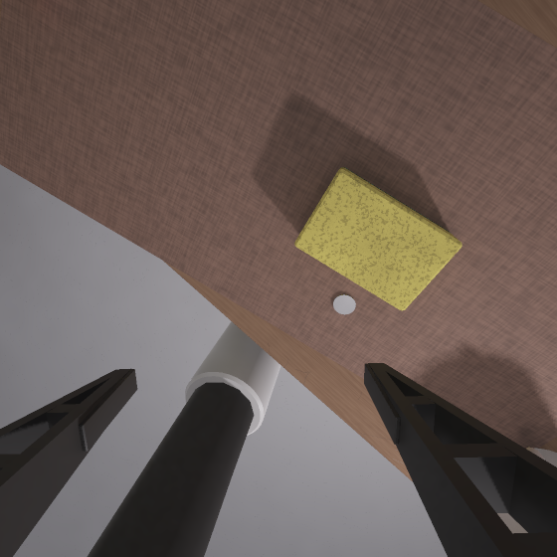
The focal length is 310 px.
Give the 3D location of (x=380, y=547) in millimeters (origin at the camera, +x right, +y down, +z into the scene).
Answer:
(508, 1340, 1552)

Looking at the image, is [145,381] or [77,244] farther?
[145,381]

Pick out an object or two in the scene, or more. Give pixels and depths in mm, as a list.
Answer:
- sponge (376, 240): 220 mm
- coin (344, 303): 275 mm

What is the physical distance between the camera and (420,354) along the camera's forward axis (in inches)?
11.02

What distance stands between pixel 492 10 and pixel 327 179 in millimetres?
133

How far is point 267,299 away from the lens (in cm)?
29.2

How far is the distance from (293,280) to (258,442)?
1401 mm

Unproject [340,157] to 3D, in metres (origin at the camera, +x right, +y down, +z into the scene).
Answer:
(0.046, -0.090, 0.232)

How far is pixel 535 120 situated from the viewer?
19.9 centimetres

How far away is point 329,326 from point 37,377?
1929mm

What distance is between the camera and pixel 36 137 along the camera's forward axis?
0.919ft

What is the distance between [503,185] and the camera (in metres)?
0.216

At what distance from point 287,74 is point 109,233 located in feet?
3.823

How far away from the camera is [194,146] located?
0.828 feet

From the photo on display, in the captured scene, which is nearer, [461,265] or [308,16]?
[308,16]

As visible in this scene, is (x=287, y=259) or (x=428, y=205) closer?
(x=428, y=205)

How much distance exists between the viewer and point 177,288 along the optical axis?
3.994 feet

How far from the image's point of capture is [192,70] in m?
0.231
